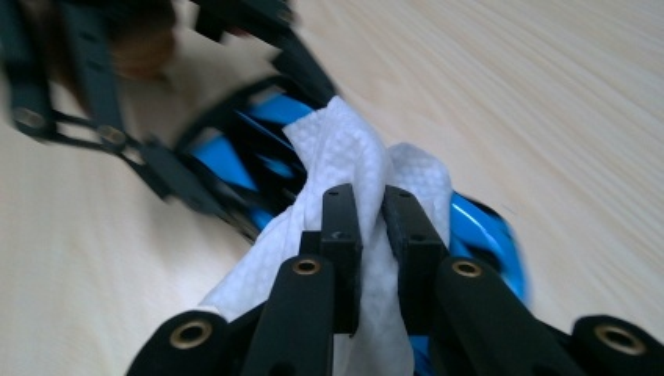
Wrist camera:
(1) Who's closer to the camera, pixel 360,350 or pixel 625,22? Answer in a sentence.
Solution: Pixel 360,350 is closer.
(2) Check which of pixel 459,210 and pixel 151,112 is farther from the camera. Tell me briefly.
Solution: Farther: pixel 151,112
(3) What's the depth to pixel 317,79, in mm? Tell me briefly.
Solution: About 157 millimetres.
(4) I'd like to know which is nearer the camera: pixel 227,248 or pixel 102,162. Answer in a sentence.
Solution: Pretty sure it's pixel 227,248.
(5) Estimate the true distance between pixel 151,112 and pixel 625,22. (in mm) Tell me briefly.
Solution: roughly 323 millimetres
